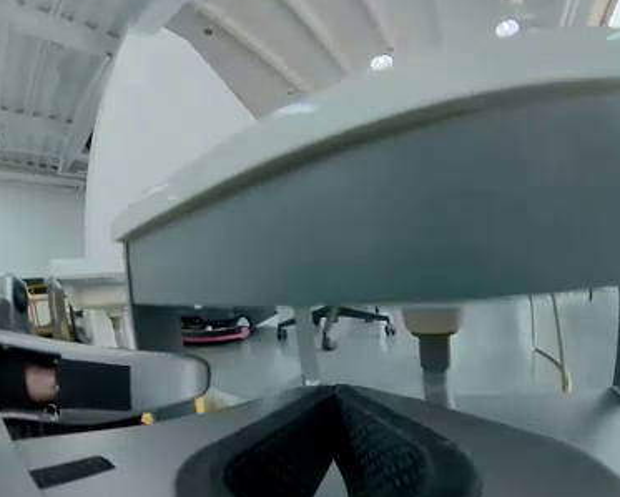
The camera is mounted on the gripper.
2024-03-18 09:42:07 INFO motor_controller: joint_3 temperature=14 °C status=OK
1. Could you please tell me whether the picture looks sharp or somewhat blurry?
Somewhat blurry
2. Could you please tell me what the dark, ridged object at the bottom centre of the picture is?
It appears to be the pair of dark, textured fingers of the gripper.
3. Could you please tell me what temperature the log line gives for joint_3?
14 °C
4. Let me know the depth of the spot at column 125, row 138.
around 5 ft
5. Are the camera and the point seen at column 433, row 336 separated by more than 0.4 ft?
yep
6. Of the spot at column 205, row 133 and the spot at column 398, row 361, which one is farther from the camera?
the spot at column 205, row 133
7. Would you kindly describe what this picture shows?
It is a low, wide-angle view from a gripper in a bright indoor space, with a large pale, curved-edged surface overhead, a wheeled chair base on the floor behind it and lights on the ceiling.
8. Tell me whether the spot at column 173, row 165 is closer to the camera than the spot at column 208, row 128.
yep
